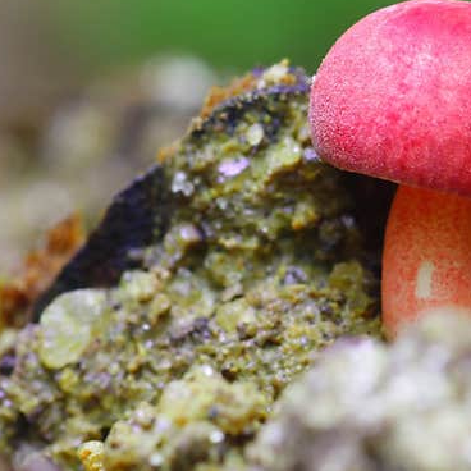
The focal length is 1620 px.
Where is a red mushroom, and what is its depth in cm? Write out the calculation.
Location: (448, 135)
Edges: (438, 306), (456, 1)
Size in pixels = √((456 − 438)² + (306 − 1)²) = 306 px
Physical size ≈ 2.8 cm
Distance = focal length × physical size / size in pixels = 1620 × 2.8 / 306 = 14.8 cm
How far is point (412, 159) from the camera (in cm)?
14.5
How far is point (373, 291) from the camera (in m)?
0.168
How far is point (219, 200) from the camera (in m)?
0.170
